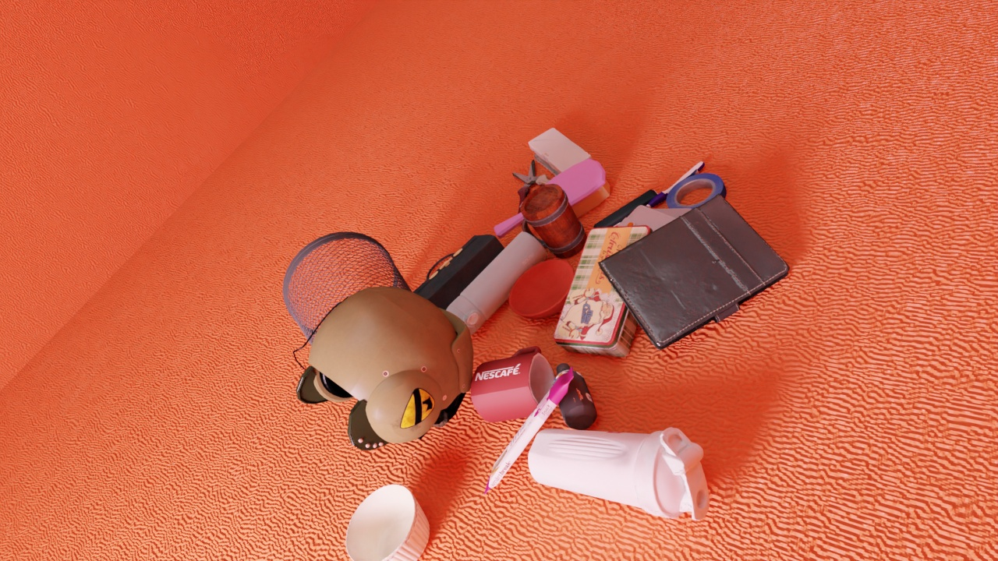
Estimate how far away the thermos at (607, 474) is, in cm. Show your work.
Edges: (529, 472), (704, 472)
Actual size across the view ≈ 20.9 cm
Size in pixels = 704 - 529 = 175 px
Focal length ≈ 720 px
Distance = focal length · actual size / size in pixels = 720 · 20.9 / 175 = 86.0 cm
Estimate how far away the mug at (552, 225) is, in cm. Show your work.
Edges: (533, 184), (570, 256)
Actual size across the view ≈ 14.0 cm
Size in pixels = √((570 - 533)² + (256 - 184)²) = 81 px
Distance = focal length · actual size / size in pixels = 720 · 14.0 / 81 = 124.4 cm
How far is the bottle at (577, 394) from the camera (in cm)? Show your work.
Edges: (563, 363), (585, 429)
Actual size across the view ≈ 9.7 cm
Size in pixels = √((585 - 563)² + (429 - 363)²) = 70 px
Distance = focal length · actual size / size in pixels = 720 · 9.7 / 70 = 99.8 cm
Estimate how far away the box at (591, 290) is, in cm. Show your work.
Edges: (613, 226), (592, 354)
Actual size across the view ≈ 19.4 cm
Size in pixels = √((613 - 592)² + (354 - 226)²) = 130 px
Distance = focal length · actual size / size in pixels = 720 · 19.4 / 130 = 107.4 cm
